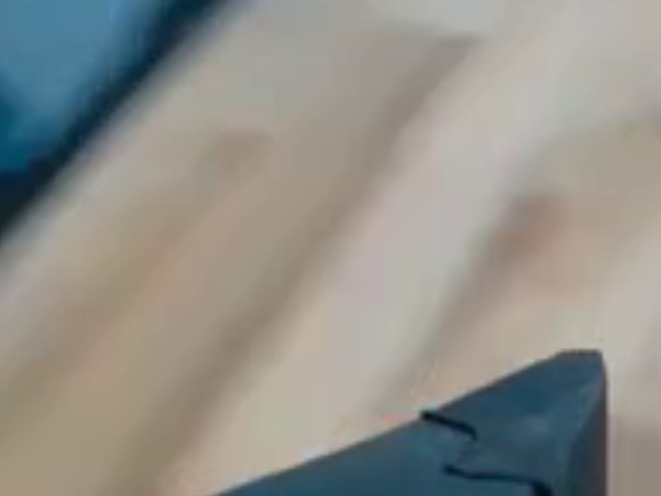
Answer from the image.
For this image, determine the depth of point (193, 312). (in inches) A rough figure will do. It's about 14 in away.
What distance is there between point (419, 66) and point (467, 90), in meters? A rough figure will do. About 0.02 m, straight-line.
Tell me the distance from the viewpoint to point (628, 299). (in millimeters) Maybe 317 mm.
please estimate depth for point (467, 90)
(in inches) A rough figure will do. Around 15 in.
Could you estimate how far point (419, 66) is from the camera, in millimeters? About 390 mm.
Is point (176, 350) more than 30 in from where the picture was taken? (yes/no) No.
